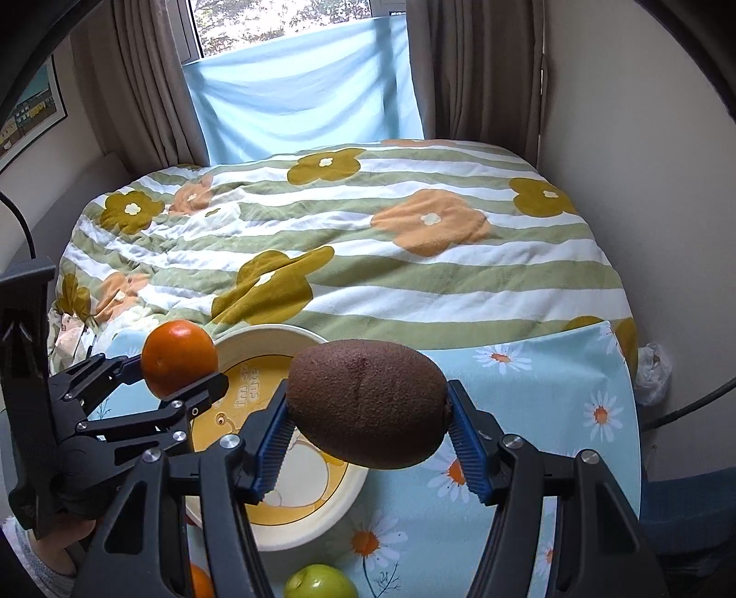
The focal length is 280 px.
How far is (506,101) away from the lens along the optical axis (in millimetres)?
856

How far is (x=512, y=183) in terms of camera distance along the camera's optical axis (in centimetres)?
74.4

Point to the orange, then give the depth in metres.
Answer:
(180, 359), 0.146 metres

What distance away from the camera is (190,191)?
3.100ft

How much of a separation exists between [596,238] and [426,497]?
3.208ft

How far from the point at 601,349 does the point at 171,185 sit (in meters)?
1.551

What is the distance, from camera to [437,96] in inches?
36.74

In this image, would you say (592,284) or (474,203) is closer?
(592,284)

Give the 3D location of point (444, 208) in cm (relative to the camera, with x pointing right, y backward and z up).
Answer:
(19.1, -66.6, 26.8)

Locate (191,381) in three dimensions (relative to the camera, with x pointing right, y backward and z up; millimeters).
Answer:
(-113, -151, -43)

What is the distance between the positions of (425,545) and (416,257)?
0.515 meters

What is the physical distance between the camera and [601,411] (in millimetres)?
194

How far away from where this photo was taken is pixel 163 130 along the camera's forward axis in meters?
0.890

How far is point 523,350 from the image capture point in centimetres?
26.8

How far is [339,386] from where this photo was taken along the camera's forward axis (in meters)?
0.092

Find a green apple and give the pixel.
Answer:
(320,582)

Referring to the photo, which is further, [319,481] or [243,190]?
[243,190]

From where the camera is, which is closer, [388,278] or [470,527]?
[470,527]

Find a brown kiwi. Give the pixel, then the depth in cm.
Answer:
[368,403], 8.8 cm

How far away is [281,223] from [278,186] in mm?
216
